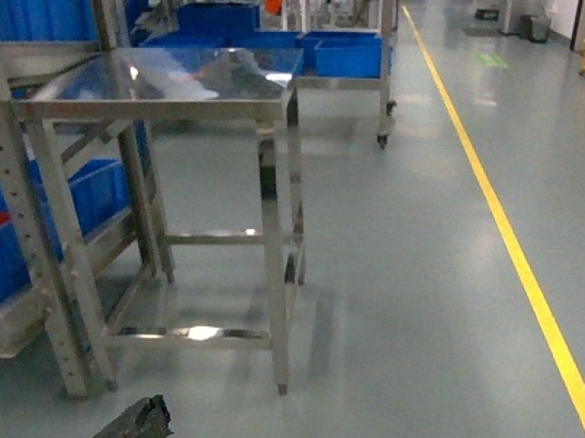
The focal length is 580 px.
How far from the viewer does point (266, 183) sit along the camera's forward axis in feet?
4.12

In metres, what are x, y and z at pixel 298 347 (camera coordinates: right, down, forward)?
(0.017, 0.384, 1.716)

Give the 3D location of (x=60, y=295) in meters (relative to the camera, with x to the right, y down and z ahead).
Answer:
(-0.544, 0.182, 1.408)

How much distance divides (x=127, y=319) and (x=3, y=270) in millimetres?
571

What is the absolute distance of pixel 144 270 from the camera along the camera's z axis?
6.677 feet

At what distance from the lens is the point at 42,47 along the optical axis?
1483 mm

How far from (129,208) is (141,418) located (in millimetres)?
2033

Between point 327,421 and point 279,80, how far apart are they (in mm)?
832

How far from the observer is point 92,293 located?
4.741ft

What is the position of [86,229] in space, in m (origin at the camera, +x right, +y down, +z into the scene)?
(-0.629, 0.038, 1.855)

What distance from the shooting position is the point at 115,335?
1.49m

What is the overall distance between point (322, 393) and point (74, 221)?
749mm

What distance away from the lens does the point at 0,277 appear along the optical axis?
1365mm

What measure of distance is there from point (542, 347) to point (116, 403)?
1.22 metres

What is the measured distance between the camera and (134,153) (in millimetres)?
1882

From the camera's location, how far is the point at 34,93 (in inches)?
50.56

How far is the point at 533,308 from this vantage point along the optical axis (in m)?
1.86
